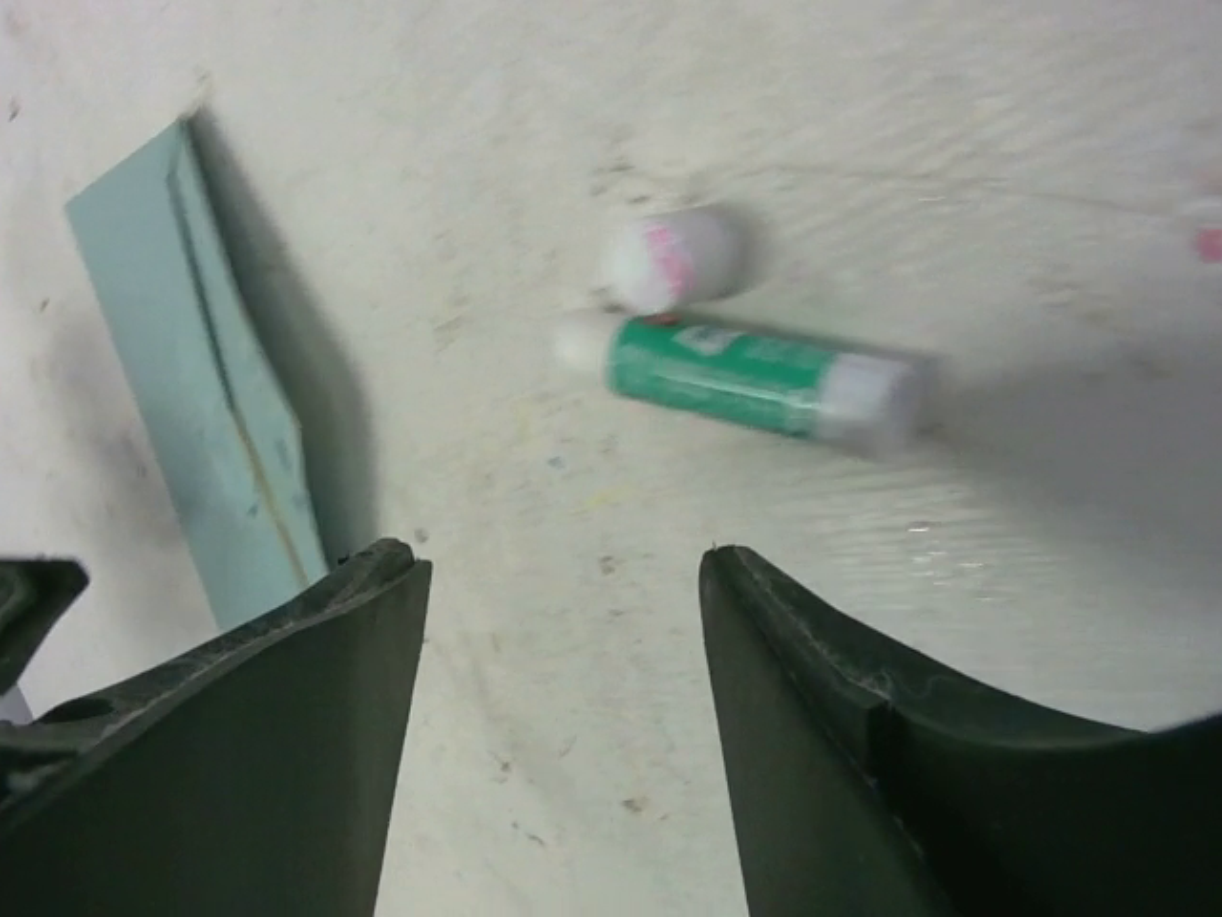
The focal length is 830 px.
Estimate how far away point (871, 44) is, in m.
0.15
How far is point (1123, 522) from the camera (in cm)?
14.7
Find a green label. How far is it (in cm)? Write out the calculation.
Pixel: (736, 377)
Opposite edges: (710, 415), (729, 329)
Span in pixels = √((729 - 710)² + (415 - 329)²) = 88 px
Actual span ≈ 1.8 cm
Distance = focal length × actual span / span in pixels = 830 × 1.8 / 88 = 17.0 cm
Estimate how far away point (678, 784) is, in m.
0.24
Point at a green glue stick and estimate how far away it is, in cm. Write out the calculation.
Pixel: (799, 390)
Opposite edges: (733, 421), (748, 333)
Span in pixels = √((748 - 733)² + (421 - 333)²) = 89 px
Actual span ≈ 1.8 cm
Distance = focal length × actual span / span in pixels = 830 × 1.8 / 89 = 16.8 cm
